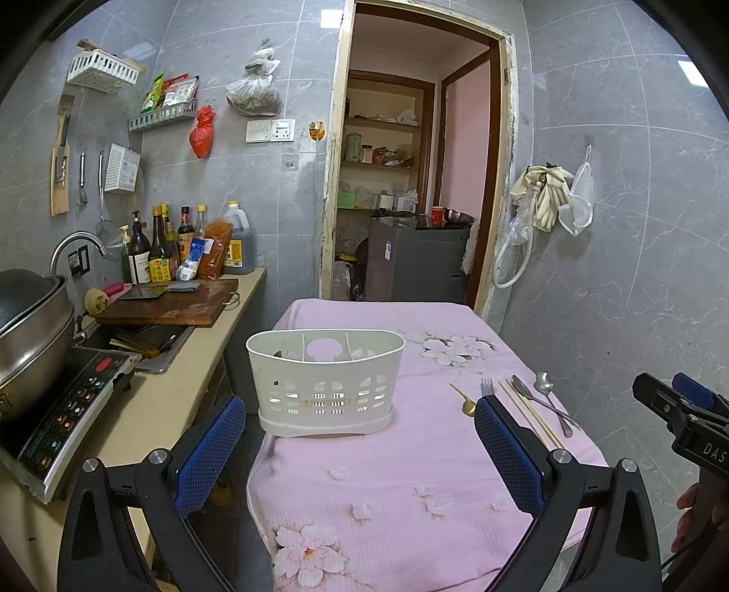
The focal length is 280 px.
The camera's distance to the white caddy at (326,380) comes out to 0.306 metres.
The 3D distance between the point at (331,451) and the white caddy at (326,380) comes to 0.101 metres.
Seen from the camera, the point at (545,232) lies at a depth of 0.909 metres.
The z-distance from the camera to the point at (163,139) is 0.695 metres.
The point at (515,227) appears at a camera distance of 0.916 metres.
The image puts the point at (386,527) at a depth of 0.224 metres.
